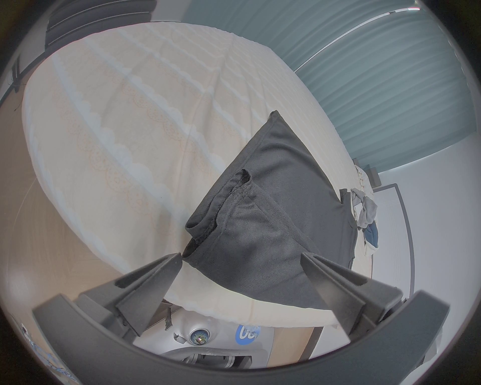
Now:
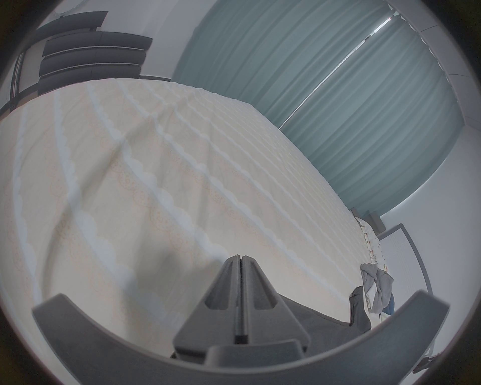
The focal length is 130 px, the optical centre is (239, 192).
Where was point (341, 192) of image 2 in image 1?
[346, 140]
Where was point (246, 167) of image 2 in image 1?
[276, 86]
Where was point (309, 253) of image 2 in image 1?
[312, 139]
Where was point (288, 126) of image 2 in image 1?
[304, 71]
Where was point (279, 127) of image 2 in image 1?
[295, 70]
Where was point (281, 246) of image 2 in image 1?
[297, 124]
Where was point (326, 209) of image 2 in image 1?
[327, 134]
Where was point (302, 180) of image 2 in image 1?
[310, 109]
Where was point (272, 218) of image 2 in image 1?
[292, 112]
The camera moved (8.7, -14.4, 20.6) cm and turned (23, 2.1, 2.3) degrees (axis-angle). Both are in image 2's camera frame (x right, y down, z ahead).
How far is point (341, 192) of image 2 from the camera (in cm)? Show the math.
Match in image 1: (346, 140)
Lens distortion: too large to triangulate
Estimated depth ≈ 126.2 cm
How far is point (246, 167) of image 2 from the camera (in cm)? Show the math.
Match in image 1: (276, 86)
Lens distortion: too large to triangulate
Estimated depth ≈ 26.8 cm
